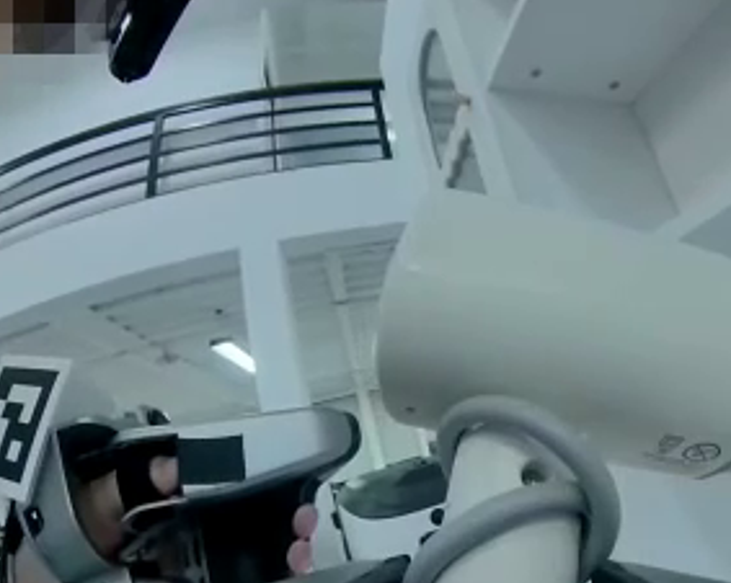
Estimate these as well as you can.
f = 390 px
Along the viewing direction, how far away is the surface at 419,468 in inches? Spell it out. Forty-four inches
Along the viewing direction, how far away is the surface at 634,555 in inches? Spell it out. Eleven inches
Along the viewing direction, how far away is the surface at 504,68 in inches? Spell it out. Eighteen inches
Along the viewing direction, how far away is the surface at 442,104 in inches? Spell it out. Twenty-six inches
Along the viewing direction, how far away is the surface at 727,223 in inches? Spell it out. Seven inches
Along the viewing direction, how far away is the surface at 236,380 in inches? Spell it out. One hundred fifty-nine inches
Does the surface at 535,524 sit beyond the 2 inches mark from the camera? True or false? True
